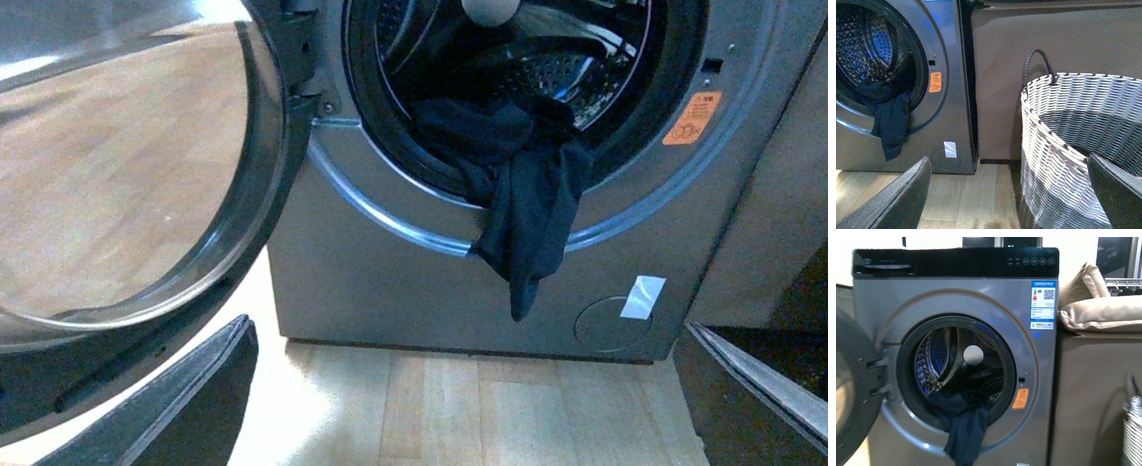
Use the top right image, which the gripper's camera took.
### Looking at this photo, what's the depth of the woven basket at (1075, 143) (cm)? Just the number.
67.3

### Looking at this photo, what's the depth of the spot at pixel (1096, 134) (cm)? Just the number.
63.7

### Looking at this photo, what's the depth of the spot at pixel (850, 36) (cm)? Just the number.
72.2

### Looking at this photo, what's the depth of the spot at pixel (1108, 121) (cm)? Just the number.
60.2

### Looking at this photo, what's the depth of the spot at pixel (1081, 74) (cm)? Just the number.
53.3

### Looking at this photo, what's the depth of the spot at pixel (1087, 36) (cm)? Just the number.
46.7

